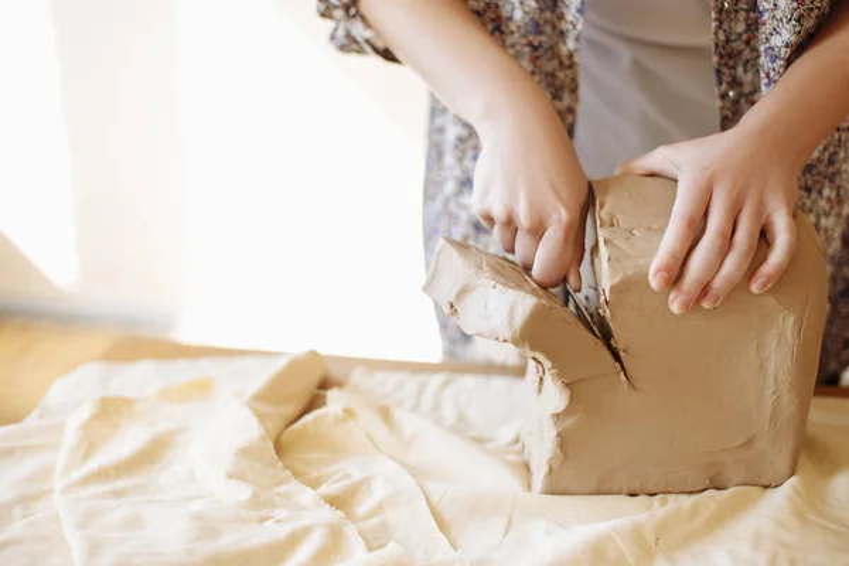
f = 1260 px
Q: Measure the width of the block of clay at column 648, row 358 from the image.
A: approx. 33.0 centimeters
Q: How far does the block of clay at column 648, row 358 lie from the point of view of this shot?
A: approx. 103.3 centimeters
